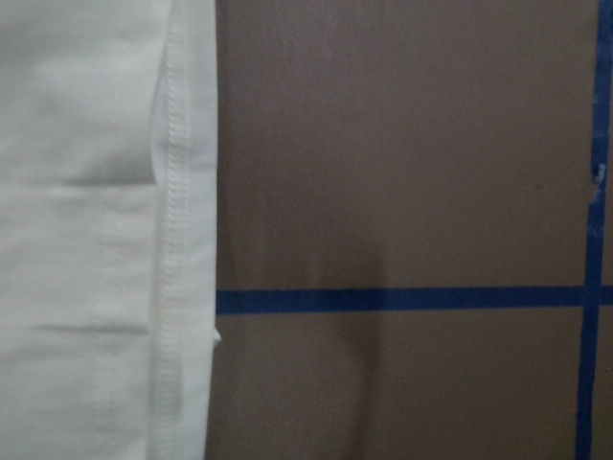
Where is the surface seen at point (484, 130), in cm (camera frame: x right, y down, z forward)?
(8.0, -4.4, 20.1)

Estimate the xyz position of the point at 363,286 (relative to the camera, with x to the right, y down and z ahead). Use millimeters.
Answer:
(24, 25, 191)

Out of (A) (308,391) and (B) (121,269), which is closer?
(B) (121,269)

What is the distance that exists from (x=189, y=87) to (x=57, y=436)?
0.448 ft

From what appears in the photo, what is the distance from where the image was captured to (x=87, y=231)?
0.523 feet

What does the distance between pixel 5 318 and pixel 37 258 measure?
0.023 m

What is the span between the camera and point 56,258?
0.518 feet

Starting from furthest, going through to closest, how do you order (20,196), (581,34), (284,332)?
(581,34), (284,332), (20,196)

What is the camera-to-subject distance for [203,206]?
0.171m

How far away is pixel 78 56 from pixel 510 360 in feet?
0.730

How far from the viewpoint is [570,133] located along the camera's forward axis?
21.2 cm

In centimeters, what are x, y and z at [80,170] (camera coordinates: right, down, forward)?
(-8.1, -2.1, 15.7)

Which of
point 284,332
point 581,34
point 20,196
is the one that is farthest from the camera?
point 581,34

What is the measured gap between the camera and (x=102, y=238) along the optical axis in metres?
0.160

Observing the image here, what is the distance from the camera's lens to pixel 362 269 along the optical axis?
0.627ft

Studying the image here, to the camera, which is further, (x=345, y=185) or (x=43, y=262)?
(x=345, y=185)

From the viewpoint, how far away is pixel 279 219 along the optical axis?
0.597 feet

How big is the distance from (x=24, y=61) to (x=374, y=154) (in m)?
0.135

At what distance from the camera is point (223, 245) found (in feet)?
0.582

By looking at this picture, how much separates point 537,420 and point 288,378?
5.00 inches

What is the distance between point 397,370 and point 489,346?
1.86 inches

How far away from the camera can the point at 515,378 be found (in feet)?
0.691
